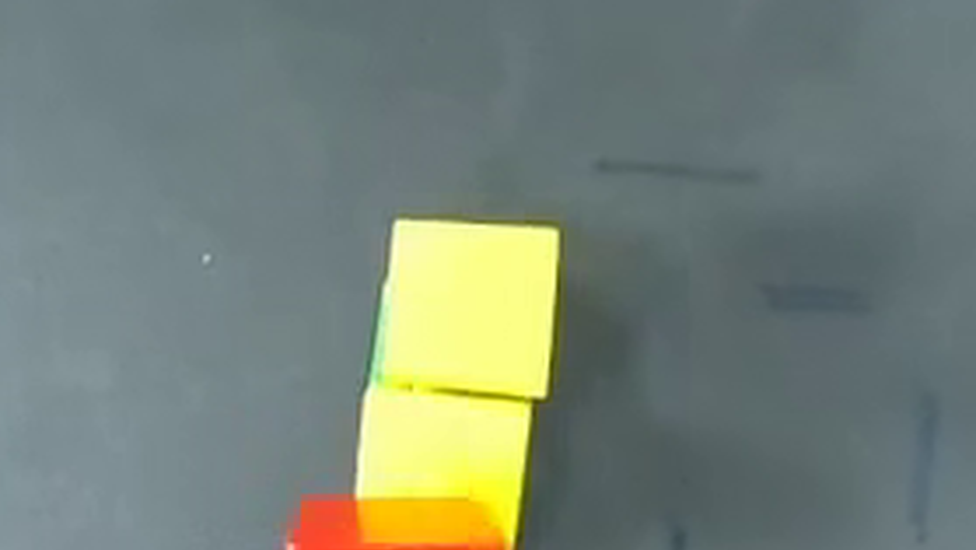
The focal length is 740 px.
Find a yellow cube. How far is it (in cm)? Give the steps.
Pixel: (474, 289)
Opposite edges: (386, 297), (553, 315)
Size in the image = √((553 - 386)² + (315 - 297)²) = 168 px
Actual size ≈ 3.1 cm
Distance from the camera = focal length · actual size / size in the image = 740 · 3.1 / 168 = 13.7 cm
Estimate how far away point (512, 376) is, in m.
0.132
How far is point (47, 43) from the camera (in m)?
0.257
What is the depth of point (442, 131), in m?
0.225
